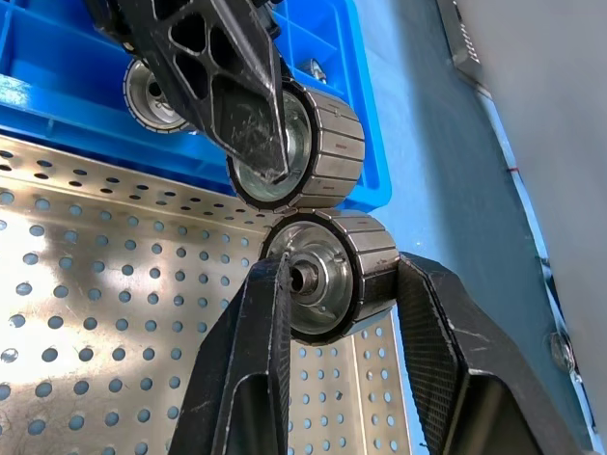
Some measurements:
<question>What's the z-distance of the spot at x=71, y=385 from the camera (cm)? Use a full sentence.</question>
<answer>Seen from the camera, the spot at x=71, y=385 lies at a depth of 16.7 cm.</answer>
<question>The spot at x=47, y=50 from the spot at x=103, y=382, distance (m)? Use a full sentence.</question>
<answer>The real-world distance between the spot at x=47, y=50 and the spot at x=103, y=382 is approximately 0.170 m.</answer>
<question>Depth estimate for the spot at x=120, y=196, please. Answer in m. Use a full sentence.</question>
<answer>The spot at x=120, y=196 is at a depth of 0.205 m.</answer>
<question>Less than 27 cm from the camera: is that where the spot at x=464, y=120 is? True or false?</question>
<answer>false</answer>
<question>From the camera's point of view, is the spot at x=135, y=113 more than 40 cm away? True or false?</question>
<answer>false</answer>
